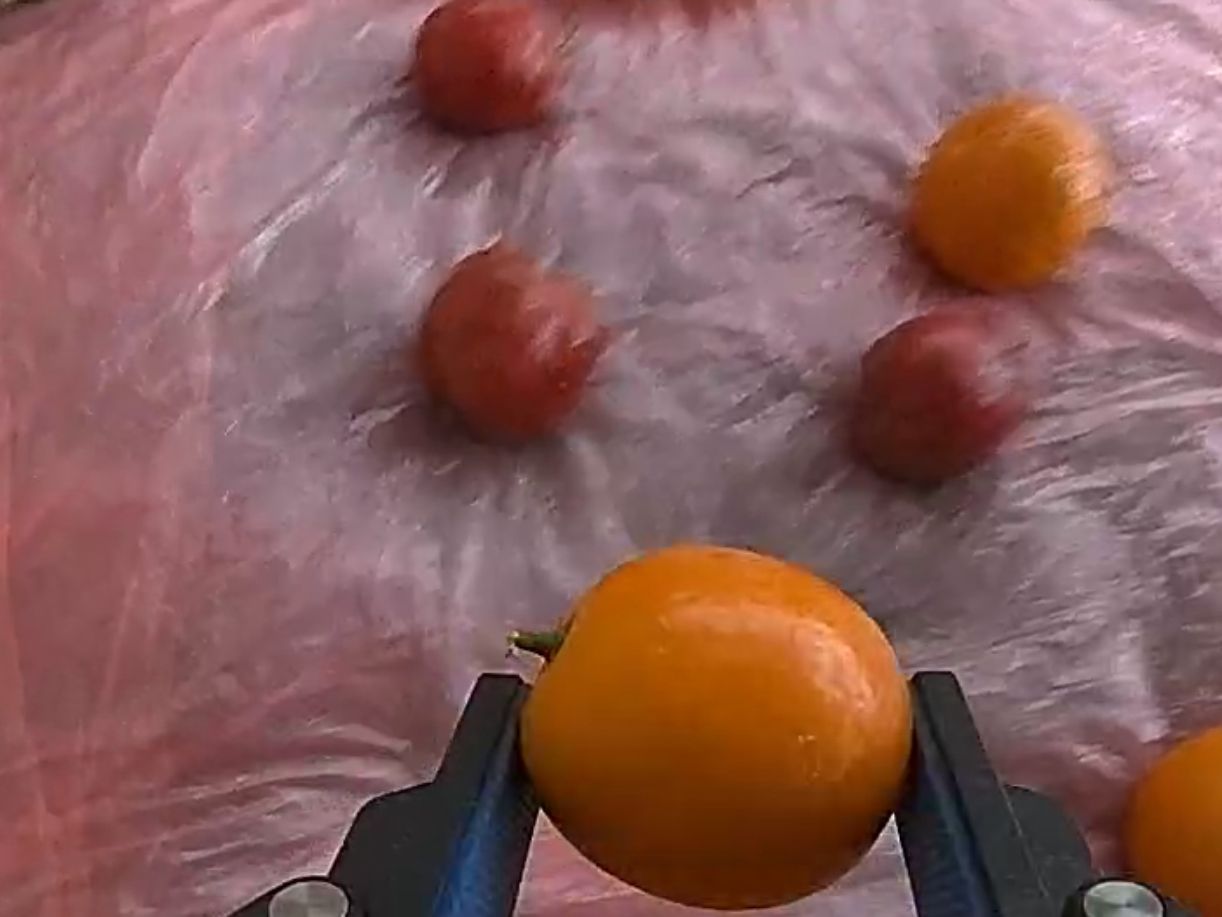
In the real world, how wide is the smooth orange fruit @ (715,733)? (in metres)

Around 0.037 metres, I'd say.

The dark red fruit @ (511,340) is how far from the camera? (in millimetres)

It's roughly 179 millimetres from the lens.

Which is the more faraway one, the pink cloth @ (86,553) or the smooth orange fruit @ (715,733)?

Farther: the pink cloth

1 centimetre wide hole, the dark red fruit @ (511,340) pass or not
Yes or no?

no

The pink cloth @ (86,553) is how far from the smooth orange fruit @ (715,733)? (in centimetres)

About 11.9 centimetres, straight-line.

